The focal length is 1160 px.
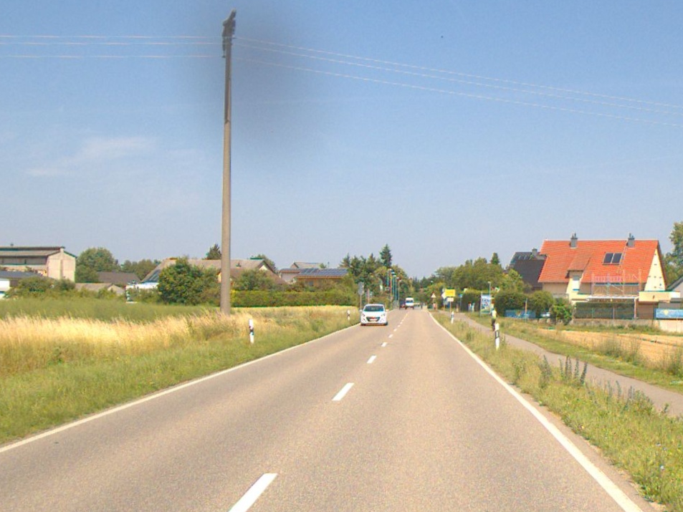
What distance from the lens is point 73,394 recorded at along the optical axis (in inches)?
744

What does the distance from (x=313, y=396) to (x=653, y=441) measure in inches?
300

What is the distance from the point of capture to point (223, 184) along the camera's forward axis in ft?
149

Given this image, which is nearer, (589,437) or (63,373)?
(589,437)

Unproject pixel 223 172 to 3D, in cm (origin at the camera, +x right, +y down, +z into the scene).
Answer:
(-446, -306, 4543)

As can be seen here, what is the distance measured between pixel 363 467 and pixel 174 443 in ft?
9.00

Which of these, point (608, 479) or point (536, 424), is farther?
point (536, 424)

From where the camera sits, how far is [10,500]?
9268 mm

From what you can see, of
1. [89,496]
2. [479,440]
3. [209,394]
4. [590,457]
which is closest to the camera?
[89,496]

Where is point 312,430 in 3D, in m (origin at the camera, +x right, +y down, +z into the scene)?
(-0.34, 2.00, 14.00)

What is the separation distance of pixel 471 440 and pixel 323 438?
66.3 inches

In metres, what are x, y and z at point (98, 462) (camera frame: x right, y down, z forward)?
(-2.33, 1.91, 11.43)

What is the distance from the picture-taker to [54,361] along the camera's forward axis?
1036 inches

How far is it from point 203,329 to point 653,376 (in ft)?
57.6

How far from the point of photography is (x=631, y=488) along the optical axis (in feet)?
32.4

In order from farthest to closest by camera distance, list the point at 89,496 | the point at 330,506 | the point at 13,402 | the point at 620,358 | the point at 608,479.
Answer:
1. the point at 620,358
2. the point at 13,402
3. the point at 608,479
4. the point at 89,496
5. the point at 330,506

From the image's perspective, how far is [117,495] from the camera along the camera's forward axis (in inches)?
372

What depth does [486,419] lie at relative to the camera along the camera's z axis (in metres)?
15.5

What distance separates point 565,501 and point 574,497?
309 mm

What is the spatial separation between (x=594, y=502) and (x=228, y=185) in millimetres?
37160

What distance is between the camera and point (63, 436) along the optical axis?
13908 mm

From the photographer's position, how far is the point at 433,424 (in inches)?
584

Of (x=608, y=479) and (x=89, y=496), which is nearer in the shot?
(x=89, y=496)
